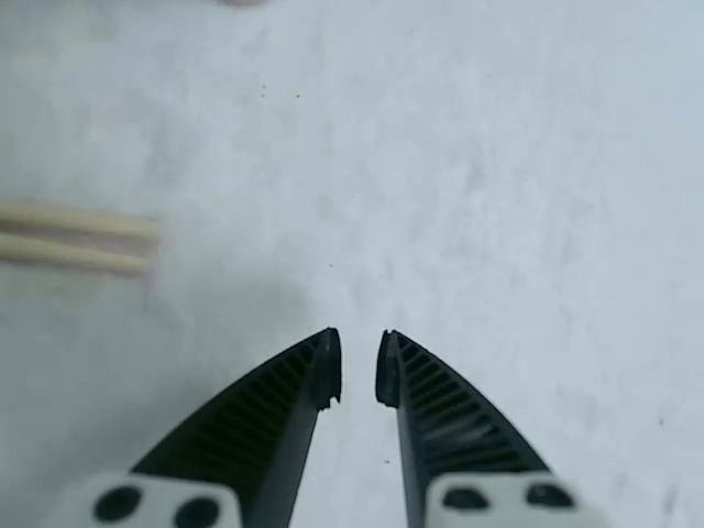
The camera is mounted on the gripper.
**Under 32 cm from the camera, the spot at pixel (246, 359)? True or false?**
True

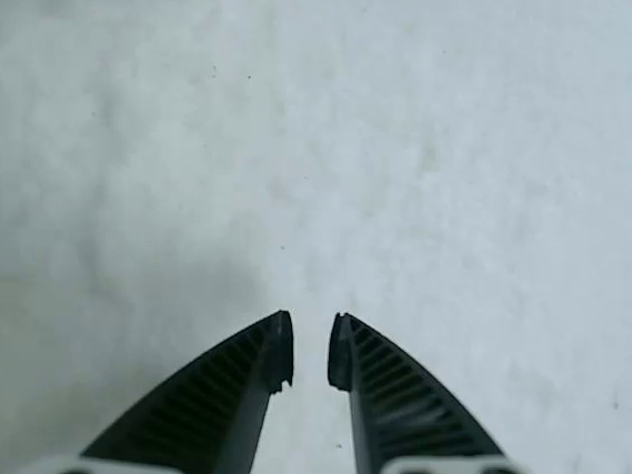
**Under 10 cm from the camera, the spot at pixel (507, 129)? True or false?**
False

